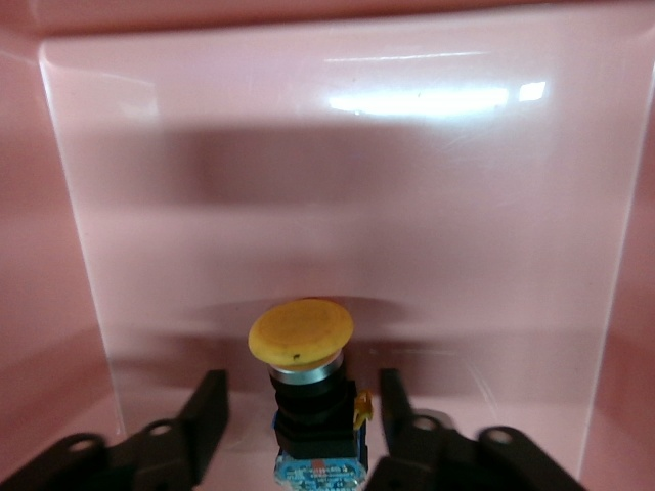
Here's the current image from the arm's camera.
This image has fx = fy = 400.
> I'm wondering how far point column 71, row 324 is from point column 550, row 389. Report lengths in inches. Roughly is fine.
About 8 in
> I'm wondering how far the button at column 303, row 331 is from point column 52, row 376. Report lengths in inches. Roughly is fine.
About 4 in
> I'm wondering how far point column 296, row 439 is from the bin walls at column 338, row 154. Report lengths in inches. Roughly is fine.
About 4 in
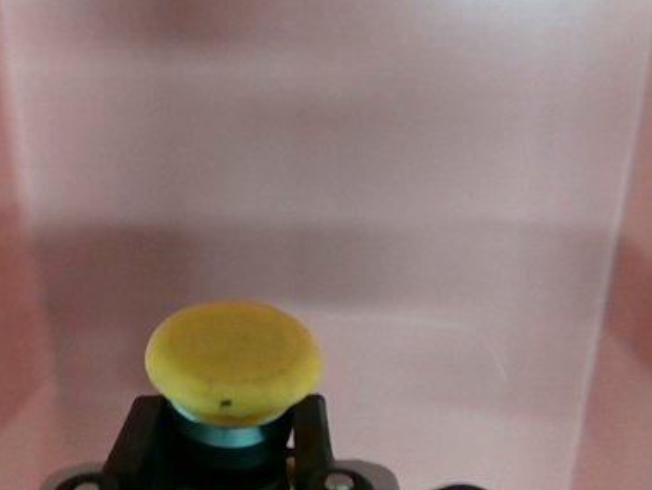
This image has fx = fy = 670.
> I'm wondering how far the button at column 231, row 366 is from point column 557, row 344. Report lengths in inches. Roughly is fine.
About 6 in
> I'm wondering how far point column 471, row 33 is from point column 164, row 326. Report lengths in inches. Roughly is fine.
About 5 in
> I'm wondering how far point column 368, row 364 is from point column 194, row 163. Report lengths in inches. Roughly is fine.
About 4 in
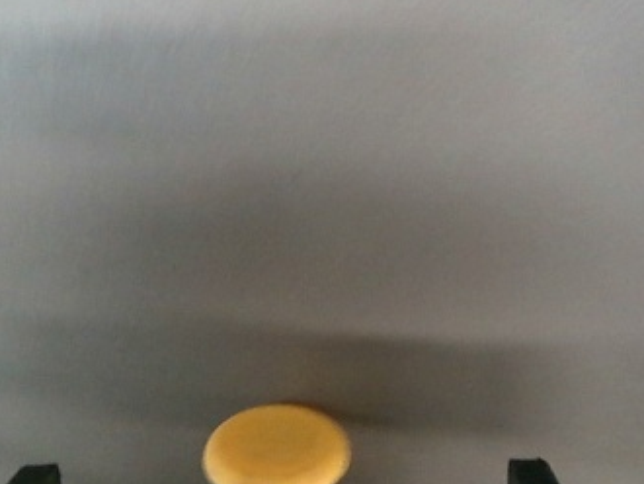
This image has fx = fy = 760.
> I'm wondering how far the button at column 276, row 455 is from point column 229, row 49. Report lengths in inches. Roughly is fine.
About 4 in
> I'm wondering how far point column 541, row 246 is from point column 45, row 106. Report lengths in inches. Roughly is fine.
About 6 in
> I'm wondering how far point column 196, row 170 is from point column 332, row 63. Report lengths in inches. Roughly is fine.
About 2 in
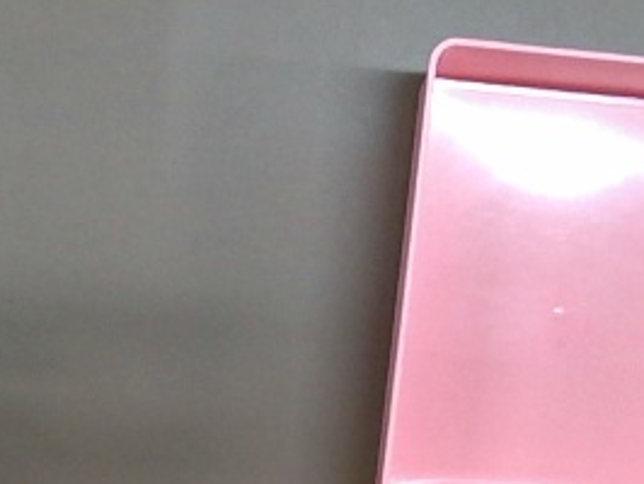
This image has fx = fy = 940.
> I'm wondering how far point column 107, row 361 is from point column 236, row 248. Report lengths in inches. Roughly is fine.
About 5 in
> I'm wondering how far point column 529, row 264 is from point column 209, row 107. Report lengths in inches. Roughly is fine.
About 9 in
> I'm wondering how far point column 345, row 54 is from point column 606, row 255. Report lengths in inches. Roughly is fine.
About 9 in
